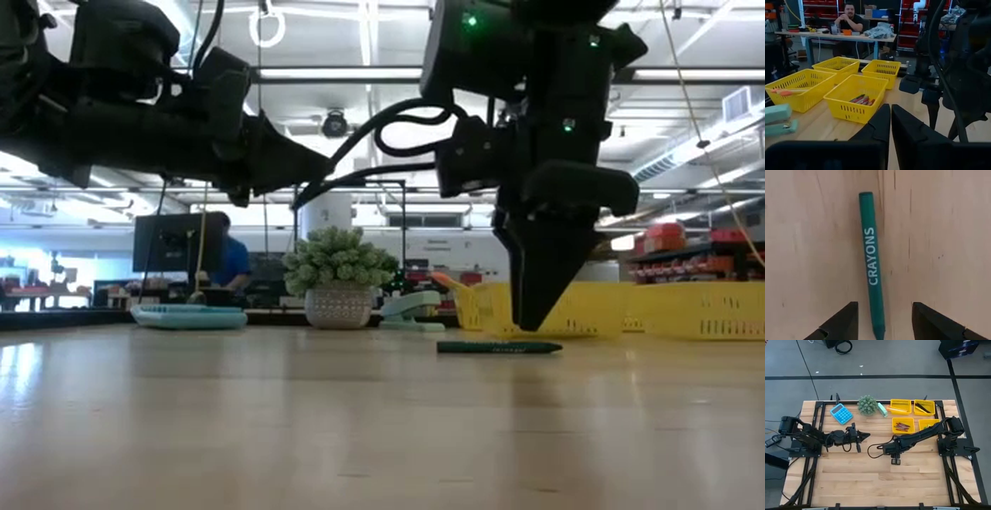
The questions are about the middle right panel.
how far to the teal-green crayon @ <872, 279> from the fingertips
roughly 2 cm
